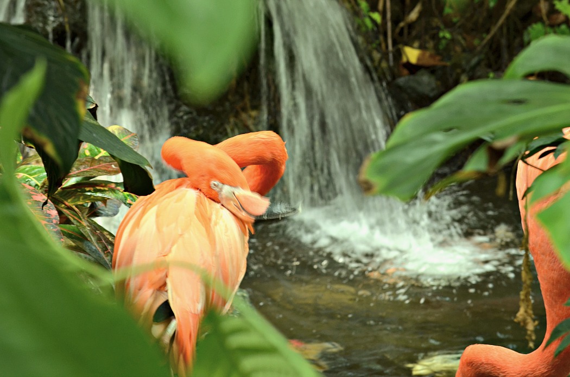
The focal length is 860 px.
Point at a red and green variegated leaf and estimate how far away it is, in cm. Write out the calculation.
Location: (95, 192)
Opposite edges: (57, 192), (137, 197)
Size in the image = sqrt((137 - 57)**2 + (197 - 192)**2) = 80 px
Actual size ~ 18.0 cm
Distance = focal length * actual size / size in the image = 860 * 18.0 / 80 = 193.5 cm
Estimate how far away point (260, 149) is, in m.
2.19
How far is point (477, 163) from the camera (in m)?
0.97
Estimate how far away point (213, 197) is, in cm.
202.5
